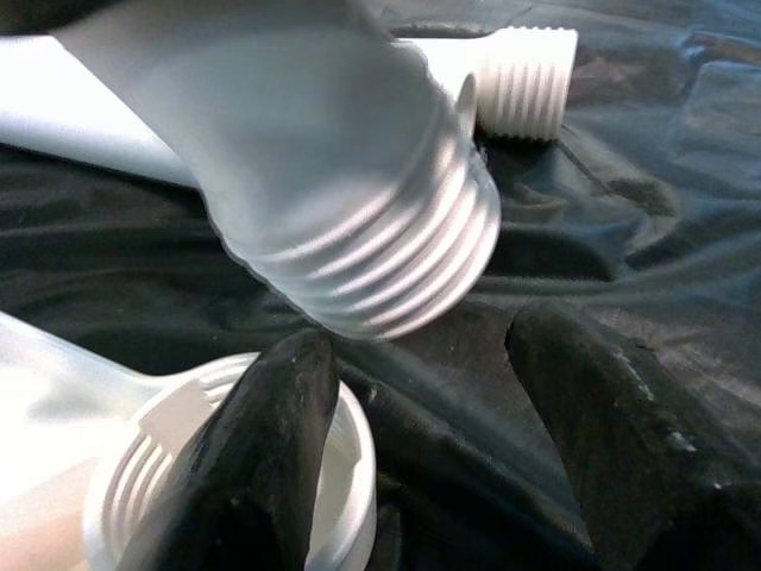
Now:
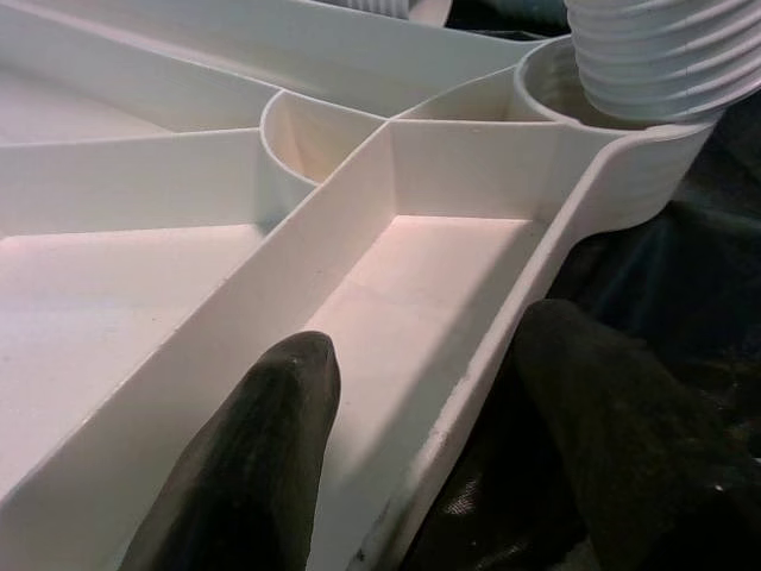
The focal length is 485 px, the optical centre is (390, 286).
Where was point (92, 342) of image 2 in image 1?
out of view
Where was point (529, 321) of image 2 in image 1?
on the gripper
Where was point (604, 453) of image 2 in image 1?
on the gripper
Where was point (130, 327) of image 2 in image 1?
out of view
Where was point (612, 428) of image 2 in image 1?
on the gripper
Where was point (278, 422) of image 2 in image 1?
on the gripper
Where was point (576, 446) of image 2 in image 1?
on the gripper
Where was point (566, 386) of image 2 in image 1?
on the gripper
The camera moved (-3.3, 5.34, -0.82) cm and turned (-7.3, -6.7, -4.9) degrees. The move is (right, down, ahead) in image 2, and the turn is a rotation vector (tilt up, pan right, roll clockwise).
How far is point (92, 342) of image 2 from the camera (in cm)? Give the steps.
Same point in image 1: out of view, so can't triangulate
Depth by eye ≈ 15.6 cm
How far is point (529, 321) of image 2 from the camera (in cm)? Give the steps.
Same point in image 1: it moves with the camera, so can't triangulate
Depth by eye ≈ 9.3 cm
